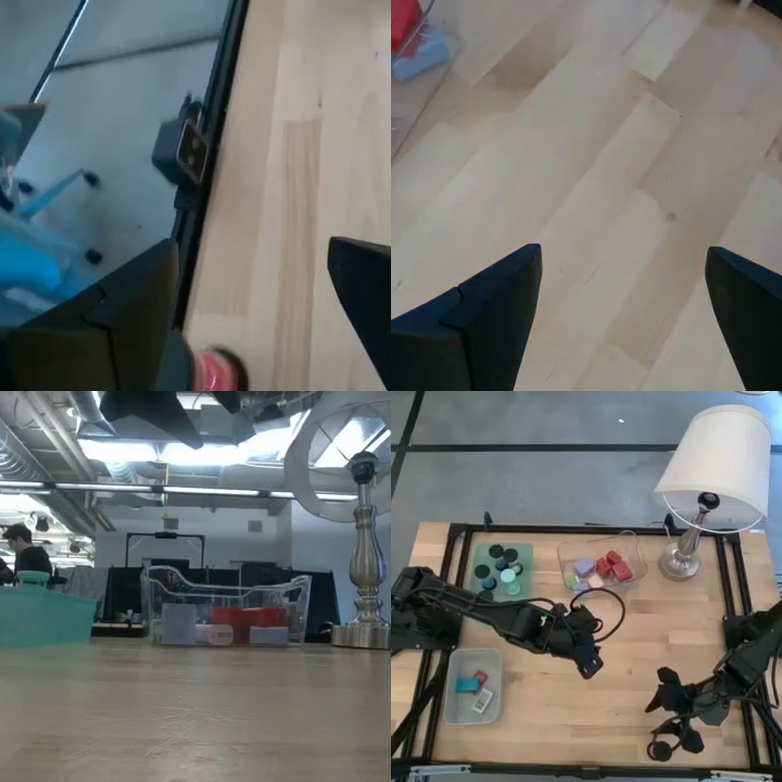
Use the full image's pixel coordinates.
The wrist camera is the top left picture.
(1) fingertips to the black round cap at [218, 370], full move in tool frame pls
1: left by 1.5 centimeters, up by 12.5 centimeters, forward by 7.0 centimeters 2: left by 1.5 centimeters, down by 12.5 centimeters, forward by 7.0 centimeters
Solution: 2
